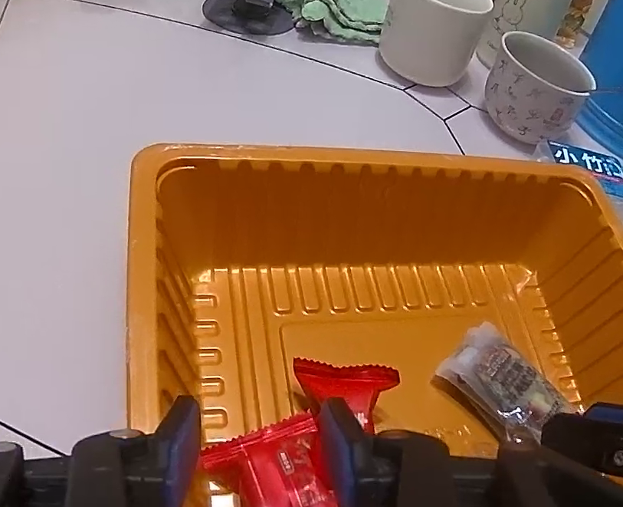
Prompt: 30 cm — is the point at x=241, y=18 closer than that to the camera? (yes/no)
Response: no

Prompt: 74 cm — is the point at x=548, y=95 closer than that to the camera? (yes/no)
Response: yes

Prompt: 9 cm — is the point at x=291, y=501 closer than that to the camera? (yes/no)
Response: no

Prompt: 20 cm — is the point at x=457, y=339 closer than that to the camera? (yes/no)
Response: no

Prompt: 30 cm — is the point at x=583, y=23 closer than that to the camera? (yes/no)
Response: no

Prompt: 80 cm — is the point at x=454, y=342 closer than that to the camera? (yes/no)
Response: yes

Prompt: camera to the point at x=502, y=495 distance pls
[centimetres] Reply in plain English.
Response: It's 8.7 cm away.

